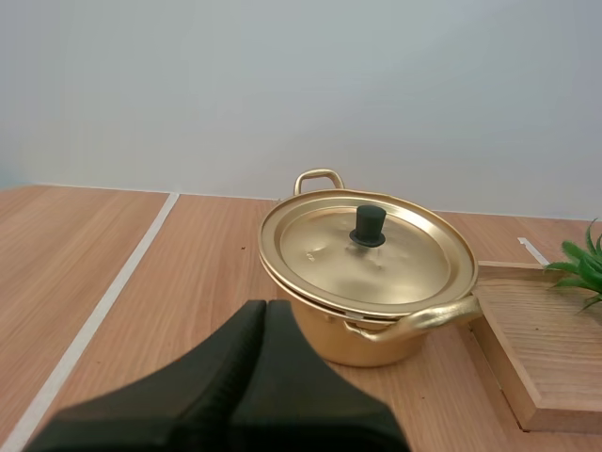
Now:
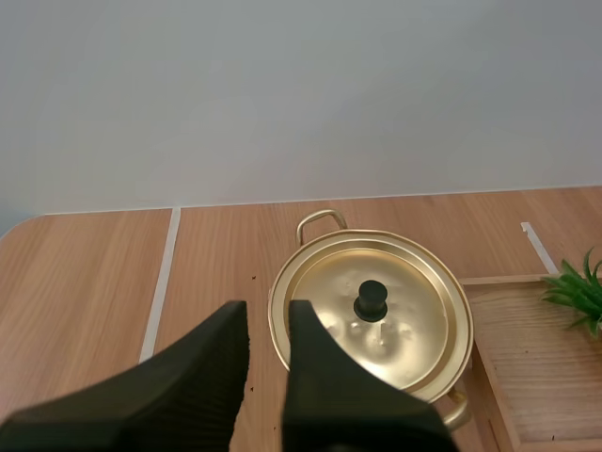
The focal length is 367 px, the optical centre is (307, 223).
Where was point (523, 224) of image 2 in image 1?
[520, 239]
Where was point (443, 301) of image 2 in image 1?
[444, 249]
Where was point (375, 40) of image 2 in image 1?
[381, 35]
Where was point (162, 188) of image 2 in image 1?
[165, 168]
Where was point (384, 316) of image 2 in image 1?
[382, 244]
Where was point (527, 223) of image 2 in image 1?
[524, 238]
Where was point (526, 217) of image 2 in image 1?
[522, 235]
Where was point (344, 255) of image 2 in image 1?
[341, 210]
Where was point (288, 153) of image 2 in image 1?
[293, 142]
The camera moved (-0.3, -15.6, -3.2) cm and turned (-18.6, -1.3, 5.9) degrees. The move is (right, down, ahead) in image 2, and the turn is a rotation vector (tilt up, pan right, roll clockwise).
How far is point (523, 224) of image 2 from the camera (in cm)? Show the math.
Match in image 1: (520, 239)
Lens distortion: small
Corrected for the turn = (520, 239) rotated by (18.6, 1.3, -5.9) degrees = (537, 92)
Parallax in y = 92 − 224 = -132 px
Pixels from centre = 92 − 223 = -131 px
Depth = (focal length × move down − pixels from centre × move ahead) ÷ parallax = (367 × (-15.6) − (-131) × (-3.2)) ÷ (-132) = (-5725.2 − 419.2) ÷ (-132) = -6144.4 ÷ (-132) = 46.5 cm
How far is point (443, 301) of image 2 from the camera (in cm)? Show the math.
Match in image 1: (444, 249)
Lens distortion: small
Corrected for the turn = (444, 249) rotated by (18.6, 1.3, -5.9) degrees = (455, 112)
Parallax in y = 112 − 301 = -189 px
Pixels from centre = 112 − 223 = -111 px
Depth = (focal length × move down − pixels from centre × move ahead) ÷ parallax = (367 × (-15.6) − (-111) × (-3.2)) ÷ (-189) = (-5725.2 − 355.2) ÷ (-189) = -6080.4 ÷ (-189) = 32.2 cm
